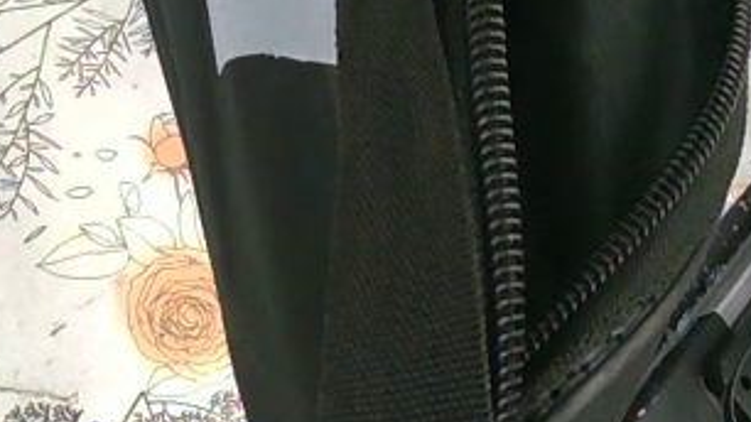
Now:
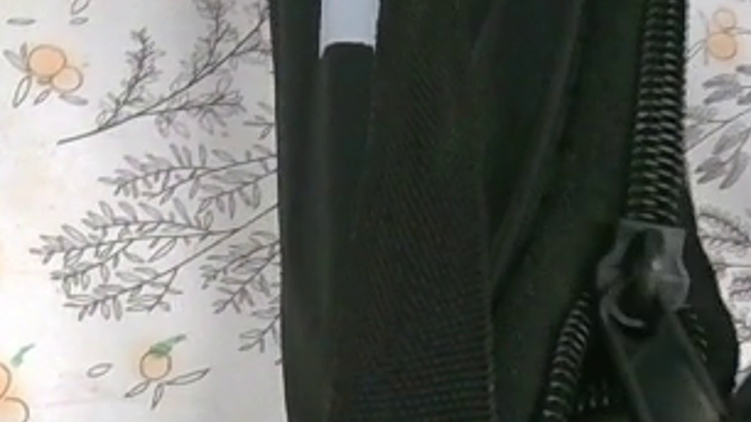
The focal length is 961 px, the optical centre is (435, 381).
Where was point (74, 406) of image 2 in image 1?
out of view
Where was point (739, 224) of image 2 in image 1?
hidden
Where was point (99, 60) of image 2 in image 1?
out of view
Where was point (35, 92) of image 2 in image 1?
out of view
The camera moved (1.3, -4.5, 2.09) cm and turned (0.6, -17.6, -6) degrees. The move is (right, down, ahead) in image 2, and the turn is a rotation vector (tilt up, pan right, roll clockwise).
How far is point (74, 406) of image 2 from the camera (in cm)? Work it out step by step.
Match in image 1: out of view, so can't triangulate
Estimated depth ≈ 25.1 cm
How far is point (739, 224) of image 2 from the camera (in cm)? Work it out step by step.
Match in image 1: hidden, so can't triangulate
Estimated depth ≈ 31.7 cm
